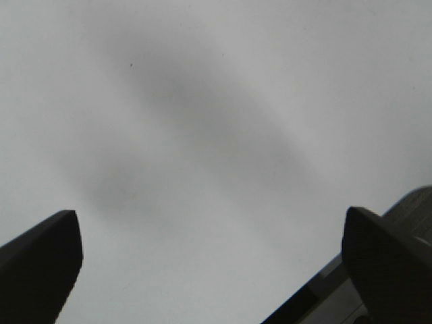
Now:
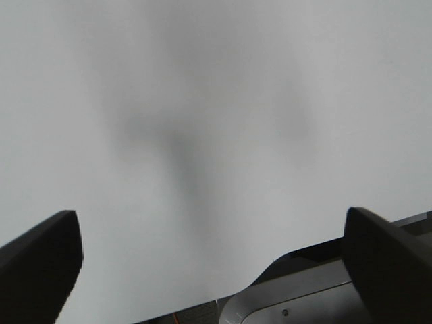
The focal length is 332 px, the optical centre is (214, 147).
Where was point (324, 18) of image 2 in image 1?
[62, 173]
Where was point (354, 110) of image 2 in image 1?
[140, 247]
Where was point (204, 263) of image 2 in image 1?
out of view
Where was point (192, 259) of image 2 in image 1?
out of view
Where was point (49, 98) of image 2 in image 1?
out of view
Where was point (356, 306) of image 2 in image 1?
out of view
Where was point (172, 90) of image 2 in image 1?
out of view
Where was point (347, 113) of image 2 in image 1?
[134, 253]
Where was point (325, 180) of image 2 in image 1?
out of view
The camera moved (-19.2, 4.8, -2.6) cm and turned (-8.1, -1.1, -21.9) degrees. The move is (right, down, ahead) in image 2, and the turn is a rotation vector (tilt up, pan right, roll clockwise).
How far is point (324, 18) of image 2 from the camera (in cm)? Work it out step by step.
Same point in image 1: (62, 173)
Lens distortion: small
Corrected for the turn = (62, 173) rotated by (8.1, 1.1, 21.9) degrees = (78, 70)
Shift in x = 78 - 324 = -246 px
Pixels from centre = 78 - 214 = -136 px
Depth = (focal length * move right - pixels from centre * move ahead) / shift = (332 * (-19.2) - (-136) * (-2.6)) / (-246) = (-6374.4 - 353.6) / (-246) = -6728 / (-246) = 27.3 cm
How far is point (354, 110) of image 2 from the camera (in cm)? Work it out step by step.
Same point in image 1: (140, 247)
Lens distortion: small
Corrected for the turn = (140, 247) rotated by (8.1, 1.1, 21.9) degrees = (126, 166)
Shift in x = 126 - 354 = -228 px
Pixels from centre = 126 - 214 = -88 px
Depth = (focal length * move right - pixels from centre * move ahead) / shift = (332 * (-19.2) - (-88) * (-2.6)) / (-228) = (-6374.4 - 228.8) / (-228) = -6603.2 / (-228) = 29.0 cm
